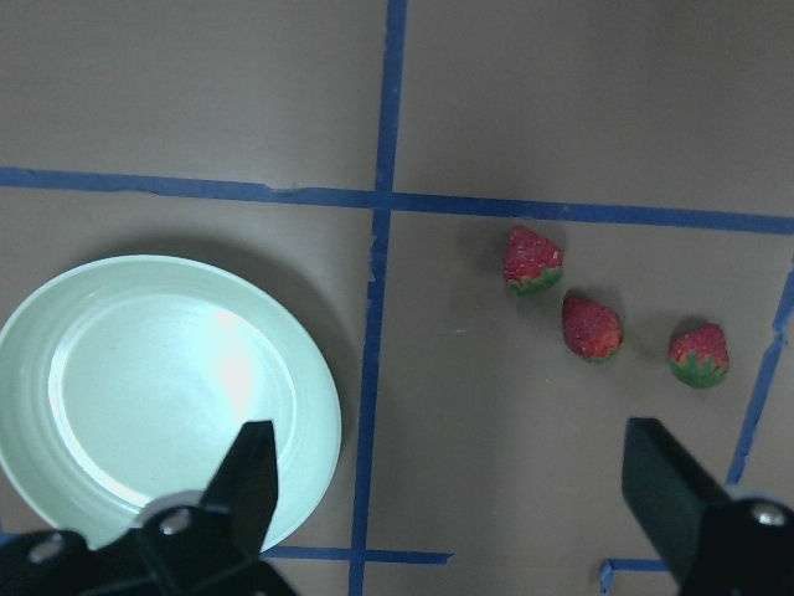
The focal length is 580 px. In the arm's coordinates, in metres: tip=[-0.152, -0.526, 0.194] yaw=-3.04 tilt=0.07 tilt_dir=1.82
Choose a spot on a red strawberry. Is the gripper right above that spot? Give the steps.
Red strawberry: pixel (534, 260)
Going straight down, the gripper lands at: (430, 281)
Error right in the image ≈ 0.053 m
Error up in the image ≈ 0.017 m
Image right, in the arm's axes = (cos(yaw), sin(yaw)) = (cos(-3.04), sin(-3.04)) = (-0.995, -0.101)
Image up, in the arm's axes = (-sin(yaw), cos(yaw)) = (0.101, -0.995)
Move = error right × image right + error up × image up = 0.053 × (-0.995, -0.101) + 0.017 × (0.101, -0.995) = (-0.051, -0.022) m
New position = tip + move = (-0.152, -0.526) + (-0.051, -0.022) = (-0.203, -0.548) m
Distance to move = √((-0.051)² + (-0.022)²) = 0.056 m
Lined up (within 0.02 m)? 0.056 ≥ 0.02, so no
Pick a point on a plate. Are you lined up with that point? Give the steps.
Plate: pixel (139, 359)
Going straight down, the gripper lands at: (430, 281)
Error right in the image ≈ -0.167 m
Error up in the image ≈ -0.040 m
Image right, in the arm's axes = (cos(yaw), sin(yaw)) = (cos(-3.04), sin(-3.04)) = (-0.995, -0.101)
Image up, in the arm's axes = (-sin(yaw), cos(yaw)) = (0.101, -0.995)
Move = error right × image right + error up × image up = -0.167 × (-0.995, -0.101) + (-0.040) × (0.101, -0.995) = (0.162, 0.057) m
New position = tip + move = (-0.152, -0.526) + (0.162, 0.057) = (0.010, -0.469) m
Distance to move = √(0.162² + 0.057²) = 0.172 m
Lined up (within 0.02 m)? 0.172 ≥ 0.02, so no
